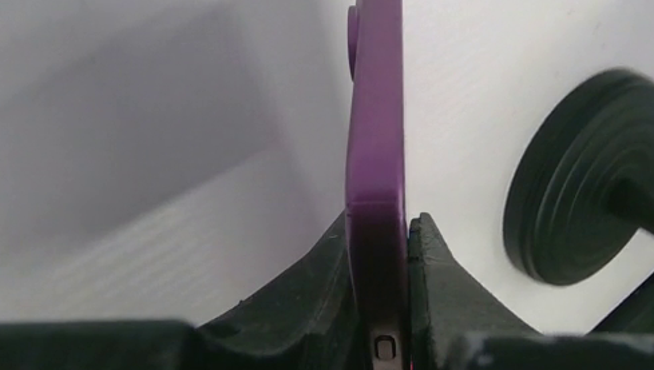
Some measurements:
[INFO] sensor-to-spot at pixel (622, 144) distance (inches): 9.7
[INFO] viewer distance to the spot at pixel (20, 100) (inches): 5.3
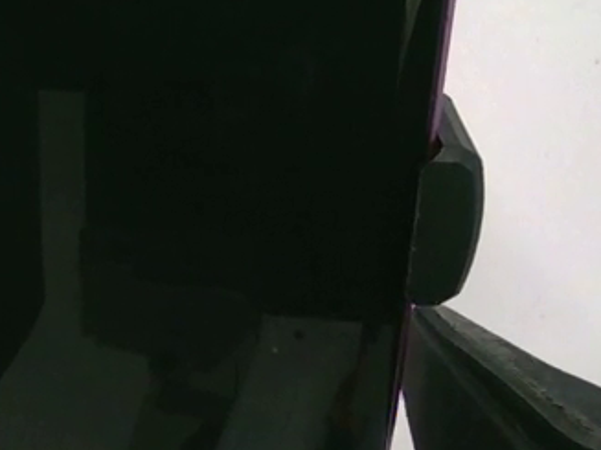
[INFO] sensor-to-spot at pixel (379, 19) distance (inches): 3.8
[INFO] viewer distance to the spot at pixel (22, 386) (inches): 4.9
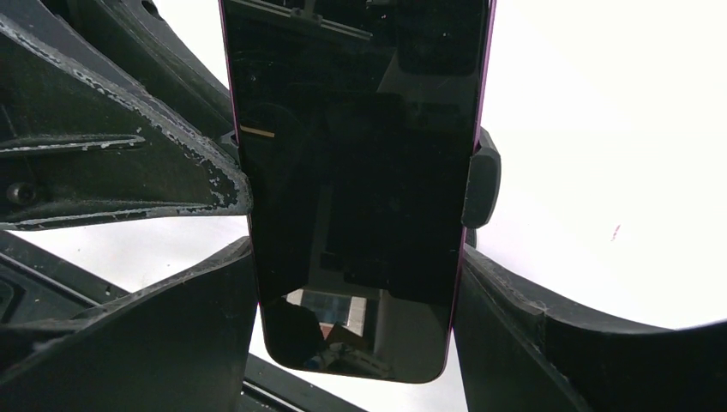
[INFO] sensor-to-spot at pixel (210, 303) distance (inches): 3.6
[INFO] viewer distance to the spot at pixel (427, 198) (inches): 4.2
